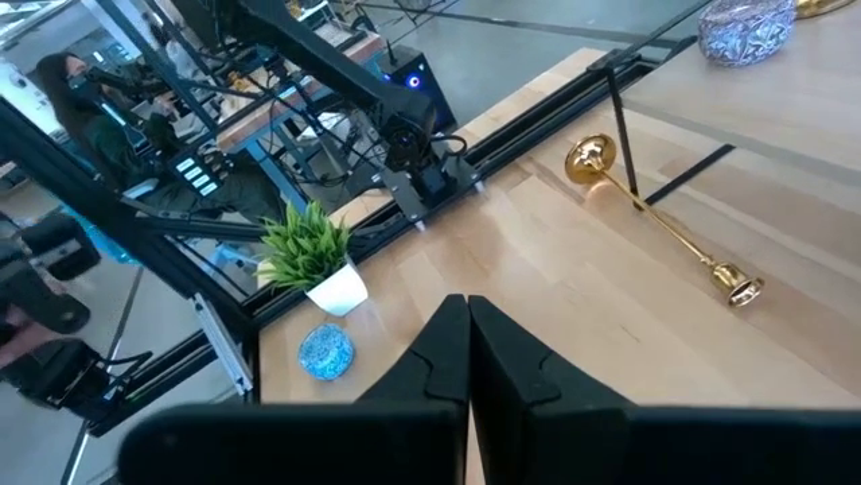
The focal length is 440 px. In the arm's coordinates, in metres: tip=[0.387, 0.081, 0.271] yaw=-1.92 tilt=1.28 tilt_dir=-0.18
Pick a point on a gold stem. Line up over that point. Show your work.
Gold stem: at (706, 260)
Going straight down, the gripper lands: below the image
Gap right in the image: about 0.127 m
Gap up in the image: about 0.225 m
Image right, in the arm's axes = (cos(yaw), sin(yaw)) = (cos(-1.92), sin(-1.92)) = (-0.342, -0.940)
Image up, in the arm's axes = (-sin(yaw), cos(yaw)) = (0.940, -0.342)
Move = gap right * image right + gap up * image up = 0.127 * (-0.342, -0.940) + 0.225 * (0.940, -0.342) = (0.168, -0.196) m
Target = tip + move = (0.387, 0.081) + (0.168, -0.196) = (0.555, -0.115) m
Distance to move = sqrt(0.168^2 + (-0.196)^2) = 0.258 m
Lined up before moving (within 0.02 m)? 0.258 >= 0.02, so no
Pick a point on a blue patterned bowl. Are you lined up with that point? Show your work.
Blue patterned bowl: at (745, 26)
Going straight down, the gripper lands: below the image
Gap right in the image: about 0.198 m
Gap up in the image: about 0.283 m
Image right, in the arm's axes = (cos(yaw), sin(yaw)) = (cos(-1.92), sin(-1.92)) = (-0.342, -0.940)
Image up, in the arm's axes = (-sin(yaw), cos(yaw)) = (0.940, -0.342)
Move = gap right * image right + gap up * image up = 0.198 * (-0.342, -0.940) + 0.283 * (0.940, -0.342) = (0.198, -0.283) m
Target = tip + move = (0.387, 0.081) + (0.198, -0.283) = (0.585, -0.202) m
Distance to move = sqrt(0.198^2 + (-0.283)^2) = 0.345 m
Lined up (within 0.02 m)? 0.345 >= 0.02, so no
